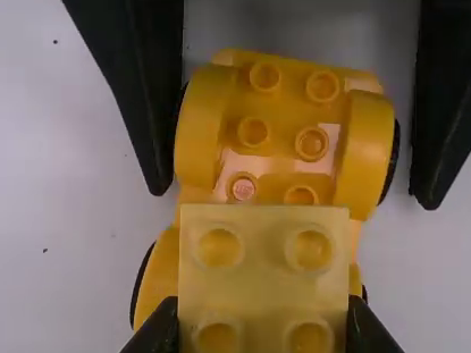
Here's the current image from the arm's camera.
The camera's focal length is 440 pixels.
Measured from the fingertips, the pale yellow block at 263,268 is 1.8 cm away.
